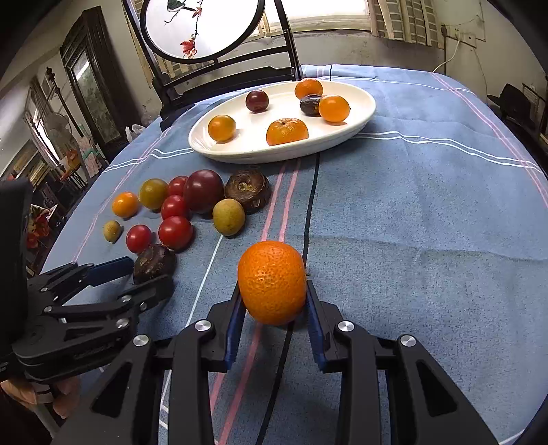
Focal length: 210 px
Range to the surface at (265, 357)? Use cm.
About 11.0 centimetres.
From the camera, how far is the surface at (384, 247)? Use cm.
About 13.1 centimetres.
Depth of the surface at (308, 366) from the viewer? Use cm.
About 10.0 centimetres.
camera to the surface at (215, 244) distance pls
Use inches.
About 6.7 inches.
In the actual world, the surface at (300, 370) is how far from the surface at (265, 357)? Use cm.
About 2.3 centimetres.
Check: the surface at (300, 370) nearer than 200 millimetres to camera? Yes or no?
Yes.
